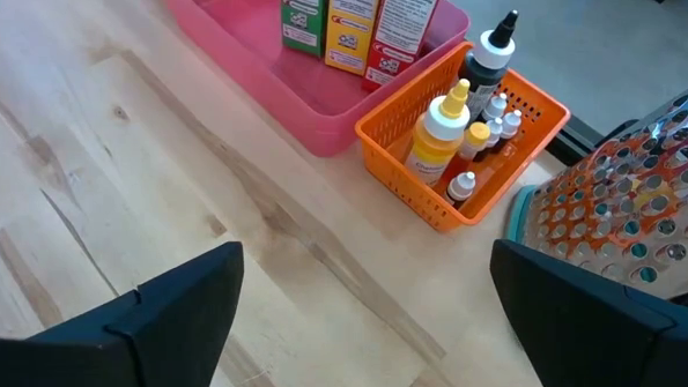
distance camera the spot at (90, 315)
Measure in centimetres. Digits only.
6.3
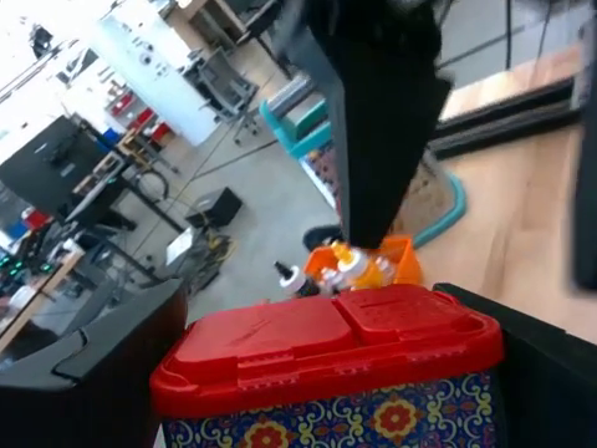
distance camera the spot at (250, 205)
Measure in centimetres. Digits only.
357.9
